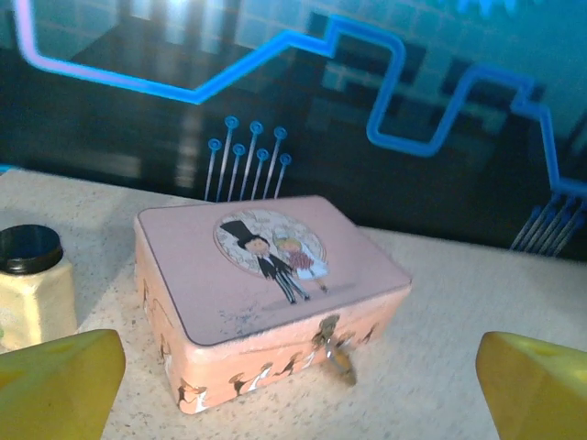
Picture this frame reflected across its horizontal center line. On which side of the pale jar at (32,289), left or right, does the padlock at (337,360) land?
right
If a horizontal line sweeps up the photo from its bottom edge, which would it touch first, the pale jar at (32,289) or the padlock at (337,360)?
the padlock
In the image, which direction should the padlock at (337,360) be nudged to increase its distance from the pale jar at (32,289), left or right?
right
